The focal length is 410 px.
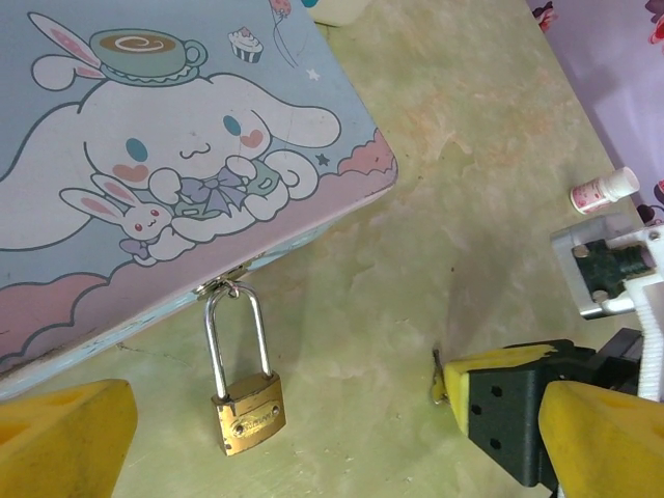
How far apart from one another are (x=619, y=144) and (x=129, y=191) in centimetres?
62.6

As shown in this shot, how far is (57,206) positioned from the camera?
0.109 metres

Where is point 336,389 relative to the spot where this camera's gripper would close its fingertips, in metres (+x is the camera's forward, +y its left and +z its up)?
(0.118, -0.001, -0.044)

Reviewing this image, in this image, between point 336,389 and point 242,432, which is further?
point 336,389

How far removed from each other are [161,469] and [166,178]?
0.118 m

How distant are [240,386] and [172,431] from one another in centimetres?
3.3

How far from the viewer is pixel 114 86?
0.128 m

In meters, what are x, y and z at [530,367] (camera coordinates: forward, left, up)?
(0.184, -0.090, -0.054)

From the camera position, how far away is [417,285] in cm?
26.6

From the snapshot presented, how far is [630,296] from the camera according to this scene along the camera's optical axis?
0.155 m

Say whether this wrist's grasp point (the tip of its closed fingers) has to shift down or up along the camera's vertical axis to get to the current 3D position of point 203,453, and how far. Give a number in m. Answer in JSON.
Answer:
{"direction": "down", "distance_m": 0.058}

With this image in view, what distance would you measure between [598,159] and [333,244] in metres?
0.401

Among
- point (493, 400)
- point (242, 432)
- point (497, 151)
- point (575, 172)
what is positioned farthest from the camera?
point (575, 172)

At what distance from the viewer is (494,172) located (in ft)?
1.167

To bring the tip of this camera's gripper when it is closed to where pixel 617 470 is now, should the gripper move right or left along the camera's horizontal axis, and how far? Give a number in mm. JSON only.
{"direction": "right", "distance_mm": 49}

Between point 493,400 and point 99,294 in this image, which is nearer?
point 99,294

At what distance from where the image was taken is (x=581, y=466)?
0.080 meters

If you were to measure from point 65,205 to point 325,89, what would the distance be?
4.36 inches

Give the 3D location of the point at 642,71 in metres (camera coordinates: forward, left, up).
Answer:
(0.505, -0.388, 0.222)

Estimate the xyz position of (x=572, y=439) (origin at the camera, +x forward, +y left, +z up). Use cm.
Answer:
(8.3, -5.0, -3.9)

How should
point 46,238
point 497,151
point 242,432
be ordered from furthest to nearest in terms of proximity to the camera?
point 497,151 → point 242,432 → point 46,238

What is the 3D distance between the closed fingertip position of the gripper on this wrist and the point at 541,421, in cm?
5.0

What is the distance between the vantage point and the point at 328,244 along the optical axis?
0.242 meters

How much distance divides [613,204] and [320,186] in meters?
0.437

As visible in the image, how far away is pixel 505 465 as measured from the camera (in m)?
0.196

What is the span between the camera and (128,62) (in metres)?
0.133

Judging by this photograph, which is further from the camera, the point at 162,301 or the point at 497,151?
the point at 497,151
